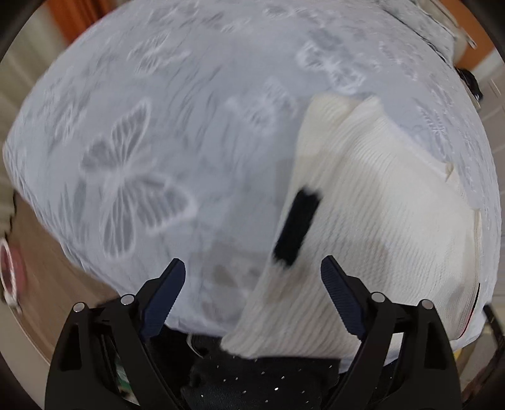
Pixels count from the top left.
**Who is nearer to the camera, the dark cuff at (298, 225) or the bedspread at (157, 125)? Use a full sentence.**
Looking at the dark cuff at (298, 225) and the bedspread at (157, 125), what sits nearer the lens is the dark cuff.

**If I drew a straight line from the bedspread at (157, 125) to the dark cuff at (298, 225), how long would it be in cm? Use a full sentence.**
From the bedspread at (157, 125) to the dark cuff at (298, 225) it is 16.5 cm.

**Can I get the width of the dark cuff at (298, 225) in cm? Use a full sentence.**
The estimated width of the dark cuff at (298, 225) is 1.6 cm.

